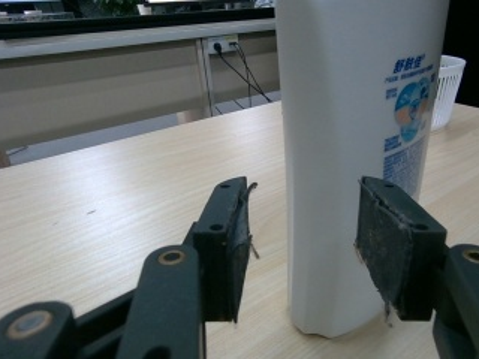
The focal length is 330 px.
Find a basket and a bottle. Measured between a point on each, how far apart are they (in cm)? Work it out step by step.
Basket: at (454, 63), depth ≈ 47.7 cm
Bottle: at (361, 47), depth ≈ 12.6 cm
Gap across the image ≈ 25.9 cm
Depth gap = 47.7 - 12.6 = 35.1 cm
Straight-line distance = sqrt(gap across the image^2 + depth gap^2) = sqrt(25.9^2 + 35.1^2) = 43.6 cm
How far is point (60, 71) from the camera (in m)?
1.236
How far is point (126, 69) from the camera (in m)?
1.332
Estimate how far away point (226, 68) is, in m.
1.646
